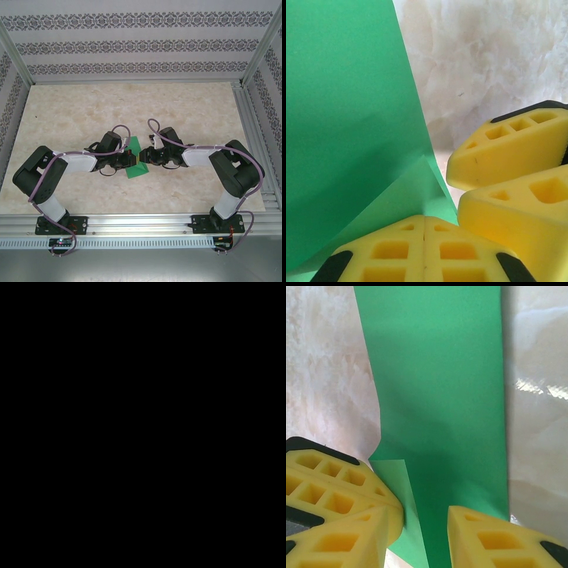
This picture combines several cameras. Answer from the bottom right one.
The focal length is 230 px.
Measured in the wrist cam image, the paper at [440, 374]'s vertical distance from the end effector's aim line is forty-six millimetres up.
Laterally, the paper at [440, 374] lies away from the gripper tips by twelve millimetres right.
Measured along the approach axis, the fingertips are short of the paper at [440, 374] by forty-nine millimetres.
